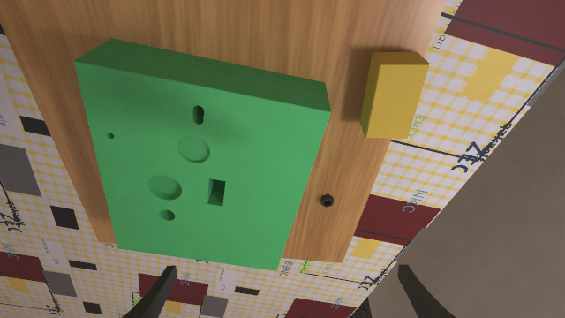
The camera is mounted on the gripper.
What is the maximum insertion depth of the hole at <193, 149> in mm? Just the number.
3

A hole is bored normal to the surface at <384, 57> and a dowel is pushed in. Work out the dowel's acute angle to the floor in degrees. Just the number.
0

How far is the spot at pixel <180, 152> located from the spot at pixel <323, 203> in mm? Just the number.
166

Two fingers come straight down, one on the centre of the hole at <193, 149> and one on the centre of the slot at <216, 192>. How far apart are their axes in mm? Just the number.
48

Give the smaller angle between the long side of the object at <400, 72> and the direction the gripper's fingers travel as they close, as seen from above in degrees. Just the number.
89

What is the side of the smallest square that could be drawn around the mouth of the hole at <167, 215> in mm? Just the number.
15

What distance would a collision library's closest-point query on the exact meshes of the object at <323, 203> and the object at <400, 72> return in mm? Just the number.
95

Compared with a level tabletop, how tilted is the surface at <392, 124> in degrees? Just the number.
0

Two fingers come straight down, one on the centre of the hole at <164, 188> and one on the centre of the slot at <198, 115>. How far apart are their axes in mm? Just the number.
84

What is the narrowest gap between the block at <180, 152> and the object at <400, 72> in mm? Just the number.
35

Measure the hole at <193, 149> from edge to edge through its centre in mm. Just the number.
26

